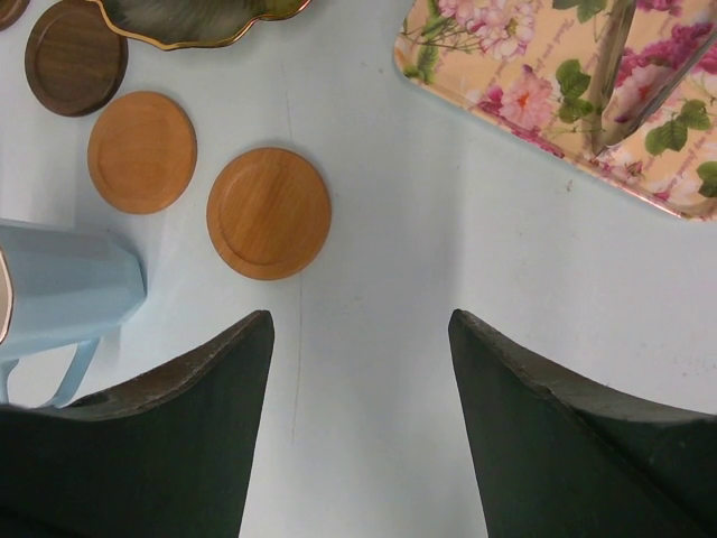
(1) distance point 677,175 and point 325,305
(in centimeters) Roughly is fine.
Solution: 22 cm
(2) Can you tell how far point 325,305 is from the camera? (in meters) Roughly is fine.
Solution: 0.29 m
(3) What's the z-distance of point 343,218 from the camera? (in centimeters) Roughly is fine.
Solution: 29 cm
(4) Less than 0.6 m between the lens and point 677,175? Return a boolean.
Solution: true
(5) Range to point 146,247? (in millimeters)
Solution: 322 mm
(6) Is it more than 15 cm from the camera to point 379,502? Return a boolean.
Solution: true
